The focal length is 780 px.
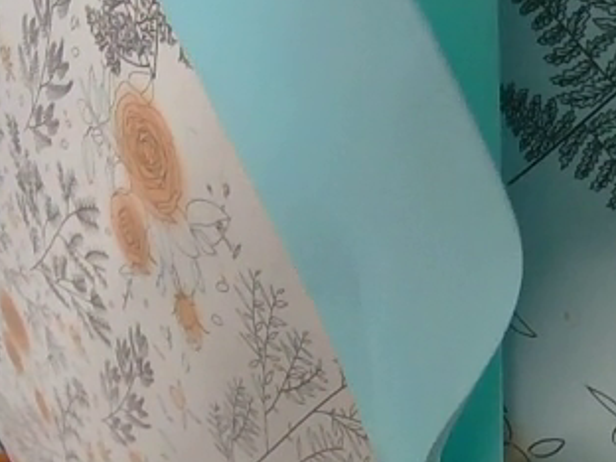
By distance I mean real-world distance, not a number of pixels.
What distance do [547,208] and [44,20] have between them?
0.21m

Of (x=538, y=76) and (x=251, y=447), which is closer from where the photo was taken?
(x=538, y=76)

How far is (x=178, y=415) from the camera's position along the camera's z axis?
0.30 meters

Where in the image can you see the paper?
(328, 117)

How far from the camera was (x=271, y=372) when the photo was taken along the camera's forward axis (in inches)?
8.91

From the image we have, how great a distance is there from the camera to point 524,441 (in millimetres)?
148

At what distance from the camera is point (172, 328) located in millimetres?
277

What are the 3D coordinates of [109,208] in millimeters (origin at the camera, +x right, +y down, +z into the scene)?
(-69, -8, 287)

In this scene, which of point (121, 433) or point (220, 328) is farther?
point (121, 433)

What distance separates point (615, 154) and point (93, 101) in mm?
195

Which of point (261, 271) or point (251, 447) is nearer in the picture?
point (261, 271)

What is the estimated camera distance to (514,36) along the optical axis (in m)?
0.12

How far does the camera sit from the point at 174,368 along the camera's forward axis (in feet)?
0.95

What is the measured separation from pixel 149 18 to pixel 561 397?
0.481 feet

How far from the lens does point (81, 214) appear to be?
0.31 meters

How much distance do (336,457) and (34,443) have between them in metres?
0.39

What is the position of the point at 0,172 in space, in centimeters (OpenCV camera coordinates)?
(-14.0, -2.7, 38.4)

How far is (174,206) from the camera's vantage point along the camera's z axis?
9.55 inches
